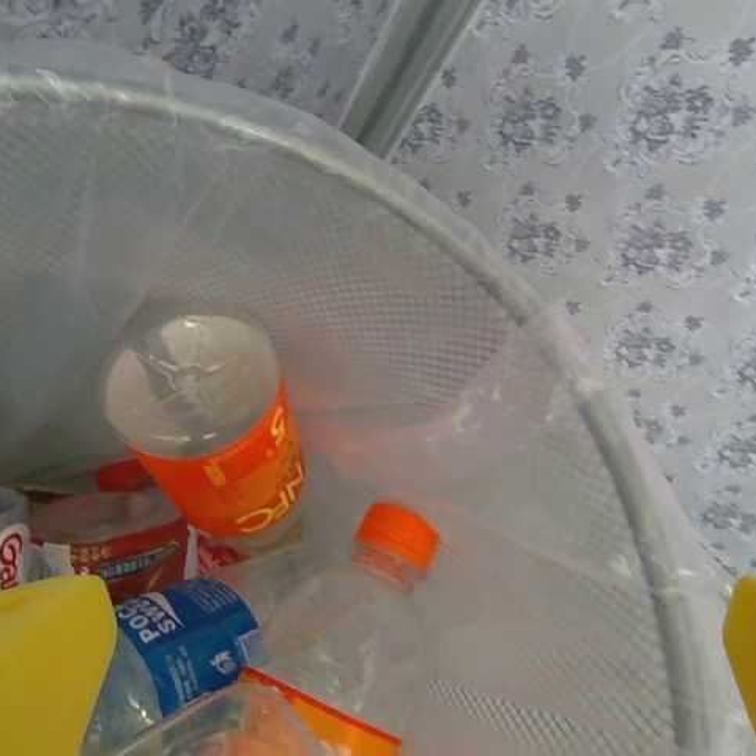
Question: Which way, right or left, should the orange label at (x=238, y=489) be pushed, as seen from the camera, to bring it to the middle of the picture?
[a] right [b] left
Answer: a

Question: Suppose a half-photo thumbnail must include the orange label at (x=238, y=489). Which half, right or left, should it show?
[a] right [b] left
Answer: b

